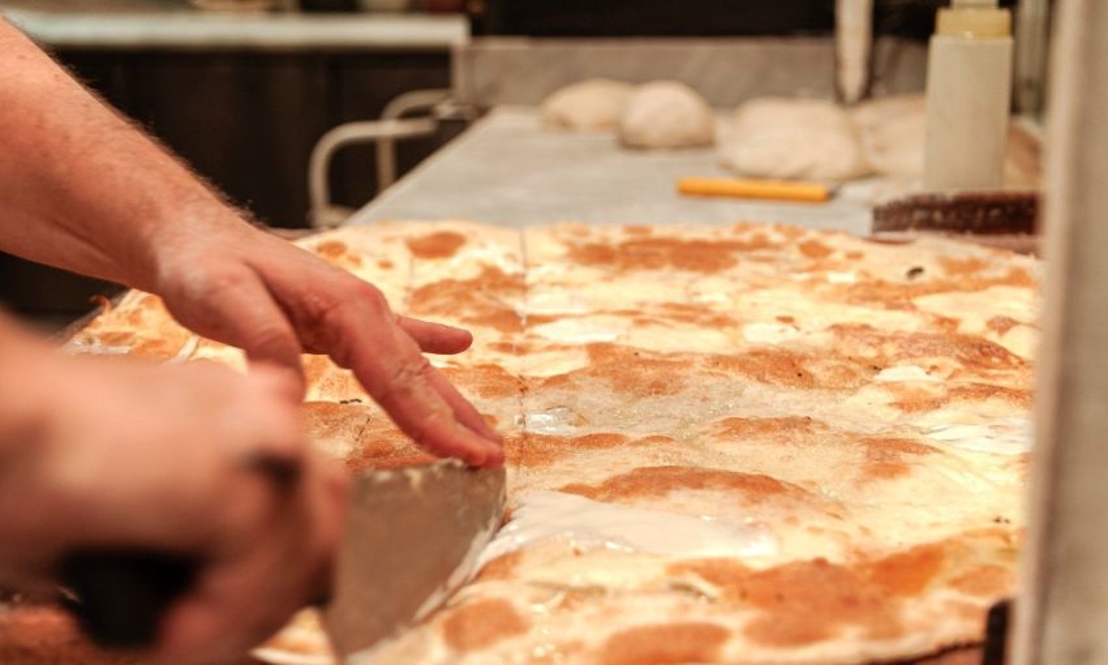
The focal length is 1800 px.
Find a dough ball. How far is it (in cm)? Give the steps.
Pixel: (794, 141)
Edges: (730, 134), (860, 147)
Apparent size = √((860 - 730)² + (147 - 134)²) = 131 px
Physical size ≈ 14.0 cm
Depth = focal length · physical size / apparent size = 1800 · 14.0 / 131 = 192.4 cm
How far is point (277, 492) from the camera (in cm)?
83.2
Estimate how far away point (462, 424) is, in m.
1.040
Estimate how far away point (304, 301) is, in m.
1.020
